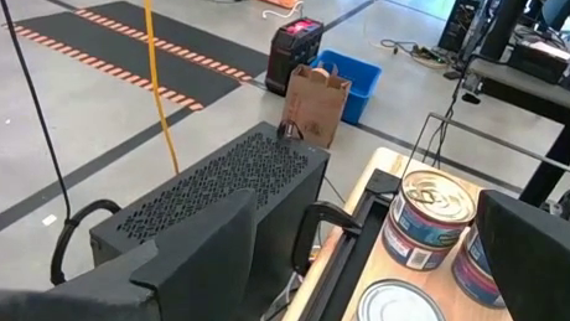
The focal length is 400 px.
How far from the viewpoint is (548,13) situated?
67.1 centimetres

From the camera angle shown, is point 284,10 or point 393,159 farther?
point 284,10

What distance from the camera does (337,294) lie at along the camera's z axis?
436mm

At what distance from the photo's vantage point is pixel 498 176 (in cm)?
222.3

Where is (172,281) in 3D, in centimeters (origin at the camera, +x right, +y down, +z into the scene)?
(-1.7, 1.9, 6.6)

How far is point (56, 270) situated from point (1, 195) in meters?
0.62

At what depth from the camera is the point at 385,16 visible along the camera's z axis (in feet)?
13.90

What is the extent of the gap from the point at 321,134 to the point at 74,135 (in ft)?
3.79

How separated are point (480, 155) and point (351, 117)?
836mm

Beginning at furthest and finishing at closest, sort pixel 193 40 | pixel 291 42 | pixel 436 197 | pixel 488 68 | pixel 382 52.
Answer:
pixel 382 52 > pixel 193 40 > pixel 291 42 > pixel 488 68 > pixel 436 197

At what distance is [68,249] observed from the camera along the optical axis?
1363 mm

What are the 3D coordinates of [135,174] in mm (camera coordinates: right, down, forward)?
(-622, 55, 1776)

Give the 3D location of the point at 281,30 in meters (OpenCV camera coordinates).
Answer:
(-0.013, -0.766, 2.349)

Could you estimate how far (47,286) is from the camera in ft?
4.35

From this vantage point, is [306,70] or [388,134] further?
[388,134]

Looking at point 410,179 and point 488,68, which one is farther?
point 488,68

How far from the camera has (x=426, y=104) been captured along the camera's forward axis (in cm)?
281.4

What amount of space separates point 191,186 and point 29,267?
0.76 meters

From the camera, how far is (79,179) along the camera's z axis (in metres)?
1.71

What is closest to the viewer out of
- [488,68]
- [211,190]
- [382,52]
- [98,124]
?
[488,68]

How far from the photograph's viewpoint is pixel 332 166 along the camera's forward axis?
2032mm

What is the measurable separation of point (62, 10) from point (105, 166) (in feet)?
5.83

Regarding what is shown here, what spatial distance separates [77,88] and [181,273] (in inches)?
95.55
